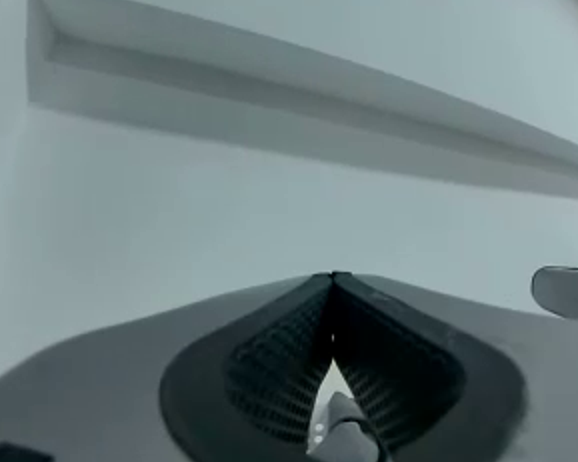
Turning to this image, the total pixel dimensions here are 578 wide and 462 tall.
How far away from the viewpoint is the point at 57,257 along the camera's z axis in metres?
0.458

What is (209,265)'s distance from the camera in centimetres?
53.8

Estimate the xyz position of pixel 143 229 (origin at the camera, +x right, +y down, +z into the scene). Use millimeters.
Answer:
(-246, 6, 504)

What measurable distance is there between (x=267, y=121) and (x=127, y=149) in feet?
0.883

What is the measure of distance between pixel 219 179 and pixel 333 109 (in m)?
0.295

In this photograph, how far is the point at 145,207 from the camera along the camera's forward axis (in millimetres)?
505

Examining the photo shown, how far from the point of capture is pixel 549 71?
715 mm

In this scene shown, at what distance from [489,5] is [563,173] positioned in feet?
2.571

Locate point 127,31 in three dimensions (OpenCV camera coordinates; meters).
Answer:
(-0.301, -0.329, 0.424)

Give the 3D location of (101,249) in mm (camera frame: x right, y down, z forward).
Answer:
(-310, 44, 482)

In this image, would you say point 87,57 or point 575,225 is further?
point 575,225

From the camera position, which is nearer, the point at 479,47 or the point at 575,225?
the point at 479,47

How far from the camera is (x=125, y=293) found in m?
0.493

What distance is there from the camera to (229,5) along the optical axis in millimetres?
385

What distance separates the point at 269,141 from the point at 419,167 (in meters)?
0.384

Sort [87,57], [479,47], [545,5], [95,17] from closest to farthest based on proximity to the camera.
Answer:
[95,17]
[87,57]
[479,47]
[545,5]

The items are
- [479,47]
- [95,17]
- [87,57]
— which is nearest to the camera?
[95,17]

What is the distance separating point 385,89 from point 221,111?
340mm

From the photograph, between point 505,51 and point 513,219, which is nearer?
point 505,51

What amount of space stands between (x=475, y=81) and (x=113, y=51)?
799 mm

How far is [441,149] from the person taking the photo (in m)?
0.723

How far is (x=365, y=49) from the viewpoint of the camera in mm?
465

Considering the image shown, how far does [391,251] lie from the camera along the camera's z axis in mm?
657
